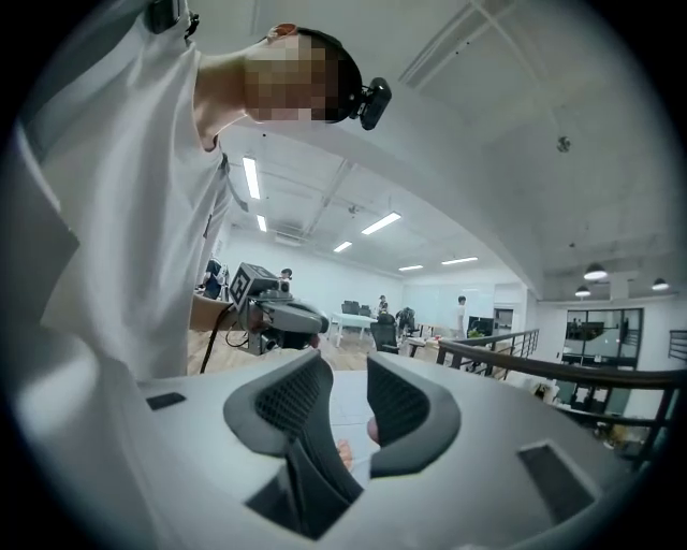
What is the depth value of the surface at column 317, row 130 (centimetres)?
78.3 centimetres
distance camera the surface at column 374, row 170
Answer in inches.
41.5 inches
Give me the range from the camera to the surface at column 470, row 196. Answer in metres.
1.268 metres
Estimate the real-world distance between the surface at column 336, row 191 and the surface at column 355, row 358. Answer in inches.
136.7 inches
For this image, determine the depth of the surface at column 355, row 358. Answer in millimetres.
2967 millimetres
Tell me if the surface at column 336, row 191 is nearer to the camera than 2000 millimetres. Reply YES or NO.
NO
